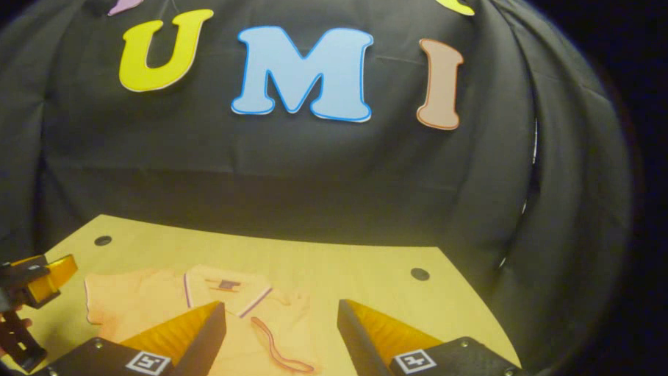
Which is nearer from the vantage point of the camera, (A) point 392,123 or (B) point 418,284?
(B) point 418,284

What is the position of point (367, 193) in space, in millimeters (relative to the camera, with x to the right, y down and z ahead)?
(93, 15, 632)

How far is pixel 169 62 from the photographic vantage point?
1.395 ft

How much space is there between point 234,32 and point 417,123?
0.566 meters

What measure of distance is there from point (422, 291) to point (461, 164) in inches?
16.44

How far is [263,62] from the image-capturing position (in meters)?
0.497

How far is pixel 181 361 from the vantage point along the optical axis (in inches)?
2.08

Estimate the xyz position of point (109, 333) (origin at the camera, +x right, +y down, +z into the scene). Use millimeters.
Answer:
(-334, 261, 160)

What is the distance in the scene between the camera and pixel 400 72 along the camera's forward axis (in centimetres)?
54.2

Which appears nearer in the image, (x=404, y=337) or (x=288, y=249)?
(x=404, y=337)

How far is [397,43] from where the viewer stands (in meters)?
0.517

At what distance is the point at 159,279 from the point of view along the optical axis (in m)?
0.324

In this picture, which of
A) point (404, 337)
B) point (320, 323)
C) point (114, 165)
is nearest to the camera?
point (404, 337)

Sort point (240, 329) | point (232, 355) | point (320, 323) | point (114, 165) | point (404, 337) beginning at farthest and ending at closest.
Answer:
point (114, 165)
point (320, 323)
point (240, 329)
point (232, 355)
point (404, 337)

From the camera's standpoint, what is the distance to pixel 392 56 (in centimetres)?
52.7

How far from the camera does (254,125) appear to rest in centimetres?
54.0

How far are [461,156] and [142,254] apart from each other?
90.9cm

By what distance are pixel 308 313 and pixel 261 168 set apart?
403 mm

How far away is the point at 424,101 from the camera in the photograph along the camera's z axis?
56.4 centimetres

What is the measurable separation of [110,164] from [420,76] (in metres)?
0.960

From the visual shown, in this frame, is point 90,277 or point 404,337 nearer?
point 404,337

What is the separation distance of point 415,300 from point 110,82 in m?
1.067

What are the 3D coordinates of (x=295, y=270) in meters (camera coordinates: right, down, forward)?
(-0.080, 0.209, 0.489)
